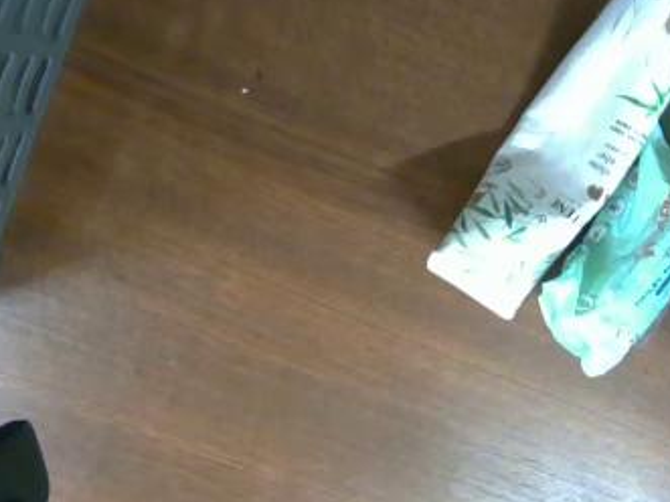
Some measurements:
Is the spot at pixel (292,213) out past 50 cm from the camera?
No.
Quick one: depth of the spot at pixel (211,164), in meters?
0.361
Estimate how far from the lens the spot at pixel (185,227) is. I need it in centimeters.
36.8
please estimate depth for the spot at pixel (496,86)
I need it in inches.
13.7
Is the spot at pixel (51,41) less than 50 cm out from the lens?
Yes.
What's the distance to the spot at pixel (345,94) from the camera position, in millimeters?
352
